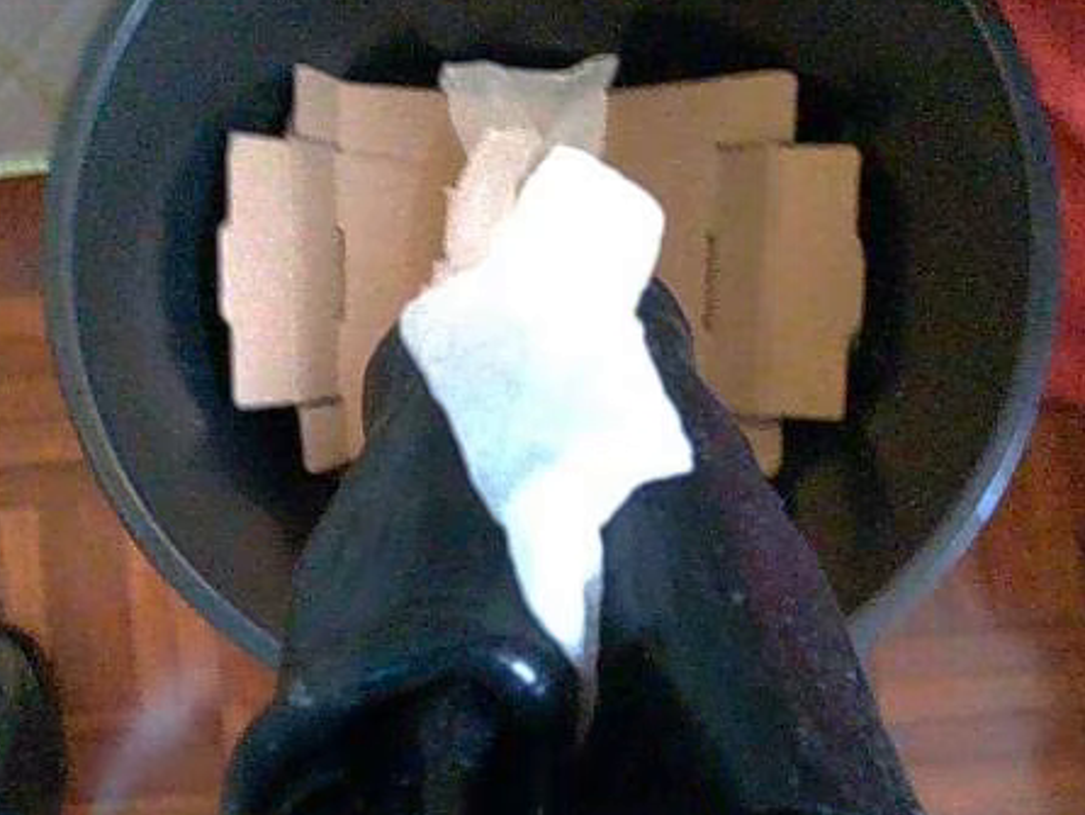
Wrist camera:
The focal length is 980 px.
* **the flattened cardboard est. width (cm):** 5.8
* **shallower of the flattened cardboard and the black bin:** black bin
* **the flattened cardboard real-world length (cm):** 9.7
